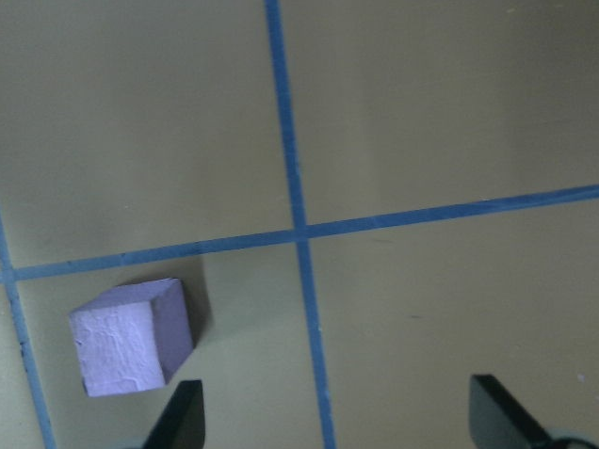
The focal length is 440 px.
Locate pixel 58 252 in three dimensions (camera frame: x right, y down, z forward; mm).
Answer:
(-189, 22, 343)

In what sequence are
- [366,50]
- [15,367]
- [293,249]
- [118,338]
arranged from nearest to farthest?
[118,338]
[366,50]
[293,249]
[15,367]

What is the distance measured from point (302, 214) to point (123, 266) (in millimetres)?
147

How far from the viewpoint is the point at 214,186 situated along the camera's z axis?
1.071 ft

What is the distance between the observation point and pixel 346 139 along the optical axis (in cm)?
31.4

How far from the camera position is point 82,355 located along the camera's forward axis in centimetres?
27.1

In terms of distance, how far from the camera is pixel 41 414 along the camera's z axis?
0.37 m

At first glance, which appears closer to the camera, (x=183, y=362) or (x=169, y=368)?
(x=169, y=368)

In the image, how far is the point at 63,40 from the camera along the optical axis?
317 millimetres

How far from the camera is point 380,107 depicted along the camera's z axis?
30.9cm

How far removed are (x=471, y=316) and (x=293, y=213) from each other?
0.511ft

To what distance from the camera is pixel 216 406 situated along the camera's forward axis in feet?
1.16

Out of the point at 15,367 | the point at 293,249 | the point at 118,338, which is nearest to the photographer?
the point at 118,338

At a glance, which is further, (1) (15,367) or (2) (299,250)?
(1) (15,367)

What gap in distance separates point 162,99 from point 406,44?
0.585ft

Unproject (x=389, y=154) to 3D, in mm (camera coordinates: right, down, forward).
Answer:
(65, -50, 314)

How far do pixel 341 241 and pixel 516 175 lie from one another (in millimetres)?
133

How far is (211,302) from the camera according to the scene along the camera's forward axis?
1.119 ft

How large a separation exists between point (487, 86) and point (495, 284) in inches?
5.66

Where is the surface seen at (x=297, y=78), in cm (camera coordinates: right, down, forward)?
(-0.2, -10.4, 31.0)

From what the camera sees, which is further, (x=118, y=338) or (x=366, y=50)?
(x=366, y=50)

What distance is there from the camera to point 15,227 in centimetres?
34.3

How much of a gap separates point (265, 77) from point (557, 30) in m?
0.20
